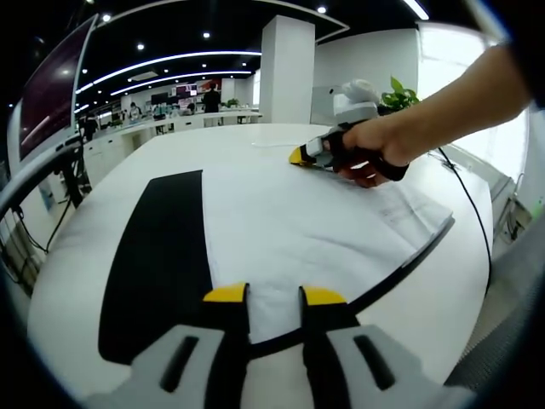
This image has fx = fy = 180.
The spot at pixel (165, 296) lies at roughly 0.106 m from the camera.
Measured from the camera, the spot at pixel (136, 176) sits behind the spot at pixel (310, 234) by 0.137 m.
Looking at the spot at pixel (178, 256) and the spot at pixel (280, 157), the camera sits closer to the spot at pixel (178, 256).
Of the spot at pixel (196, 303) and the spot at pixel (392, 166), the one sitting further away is the spot at pixel (392, 166).
